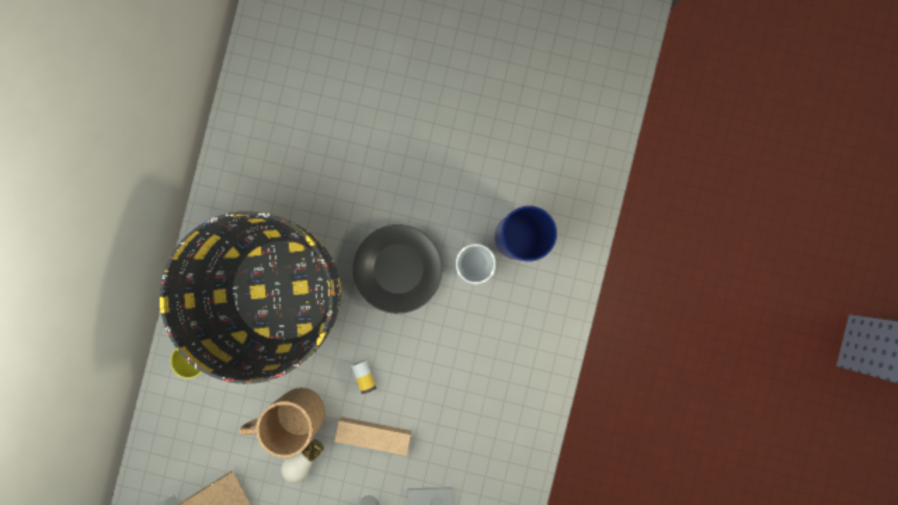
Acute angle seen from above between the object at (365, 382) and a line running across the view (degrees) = 70
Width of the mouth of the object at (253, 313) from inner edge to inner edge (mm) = 228
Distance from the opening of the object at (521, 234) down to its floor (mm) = 132
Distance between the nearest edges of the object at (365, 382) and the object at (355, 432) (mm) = 47
